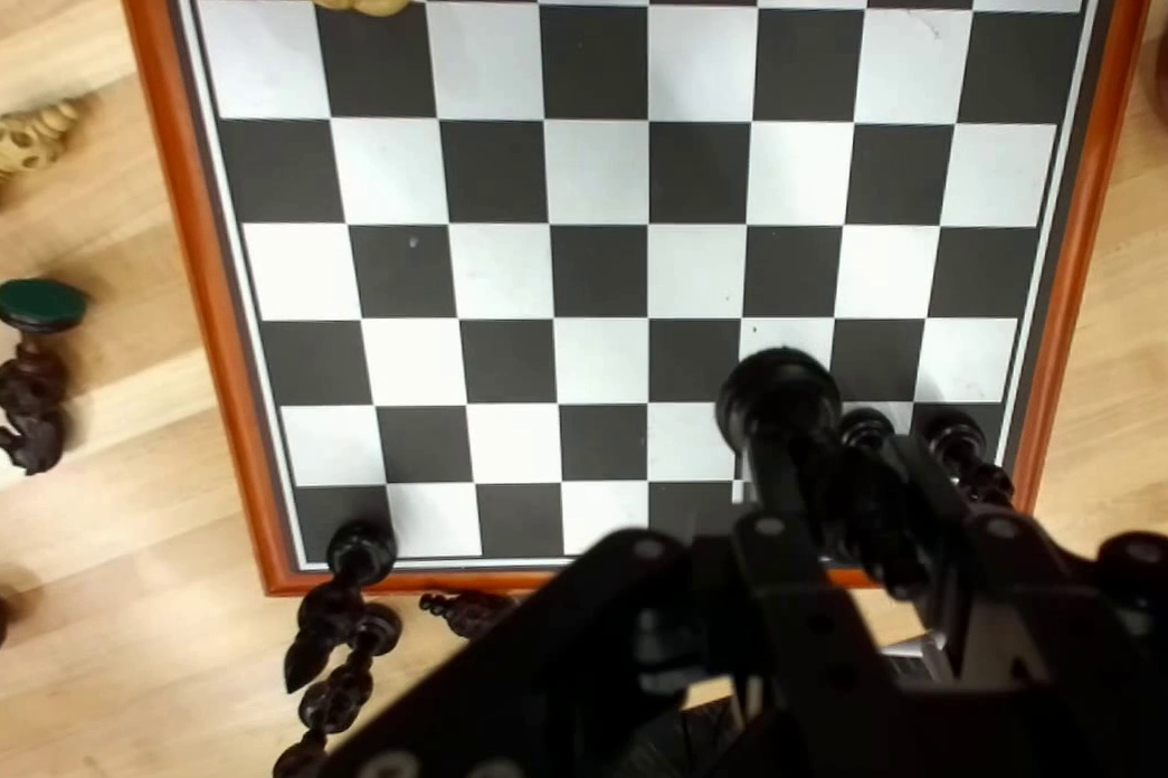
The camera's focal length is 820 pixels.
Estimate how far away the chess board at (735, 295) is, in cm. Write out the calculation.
Actual span ≈ 36.8 cm
Endpoints: (197, 295), (1076, 295)
Span in the image = 1076 − 197 = 879 px
Distance = focal length × actual span / span in the image = 820 × 36.8 / 879 = 34.3 cm
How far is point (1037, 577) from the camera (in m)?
0.114
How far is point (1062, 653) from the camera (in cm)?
9.2
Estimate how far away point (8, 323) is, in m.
0.325
